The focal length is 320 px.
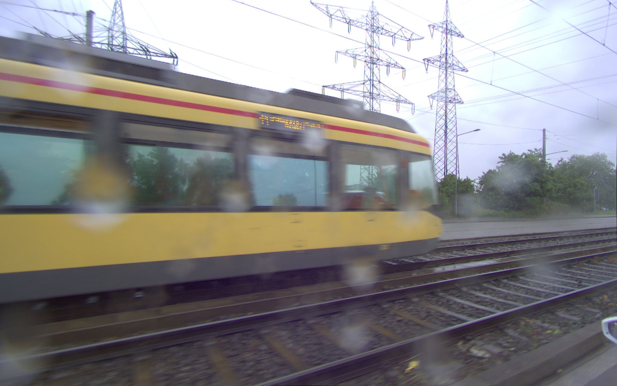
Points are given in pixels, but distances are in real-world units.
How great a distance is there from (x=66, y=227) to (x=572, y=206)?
214 ft

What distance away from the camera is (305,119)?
5615mm

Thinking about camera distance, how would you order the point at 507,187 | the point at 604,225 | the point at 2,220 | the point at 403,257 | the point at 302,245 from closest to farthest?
the point at 2,220 < the point at 302,245 < the point at 403,257 < the point at 604,225 < the point at 507,187

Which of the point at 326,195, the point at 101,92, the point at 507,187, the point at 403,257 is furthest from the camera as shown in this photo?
the point at 507,187

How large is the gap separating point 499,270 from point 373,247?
3.01 meters

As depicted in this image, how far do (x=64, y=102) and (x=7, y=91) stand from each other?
1.71 ft

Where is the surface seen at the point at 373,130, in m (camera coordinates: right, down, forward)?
(1.27, -1.27, 6.46)

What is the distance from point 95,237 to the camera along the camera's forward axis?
4006mm

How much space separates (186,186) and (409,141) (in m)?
4.98

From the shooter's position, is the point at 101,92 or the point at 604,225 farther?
the point at 604,225

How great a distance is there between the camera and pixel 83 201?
393 cm

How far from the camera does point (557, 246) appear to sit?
1135 cm

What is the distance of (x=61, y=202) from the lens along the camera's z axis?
384cm

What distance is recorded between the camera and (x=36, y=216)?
371 centimetres

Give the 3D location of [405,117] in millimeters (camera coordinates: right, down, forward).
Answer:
(2236, -1752, 7463)

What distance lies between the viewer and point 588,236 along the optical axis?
50.1 feet

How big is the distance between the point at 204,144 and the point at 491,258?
7.63 m

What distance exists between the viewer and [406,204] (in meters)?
6.87

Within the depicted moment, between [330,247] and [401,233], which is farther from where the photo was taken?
[401,233]

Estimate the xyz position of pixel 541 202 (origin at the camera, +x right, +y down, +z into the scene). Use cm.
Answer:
(3173, 98, 4358)

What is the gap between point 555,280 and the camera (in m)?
6.74

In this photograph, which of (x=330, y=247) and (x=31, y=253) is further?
(x=330, y=247)

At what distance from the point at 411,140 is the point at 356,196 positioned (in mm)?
1997
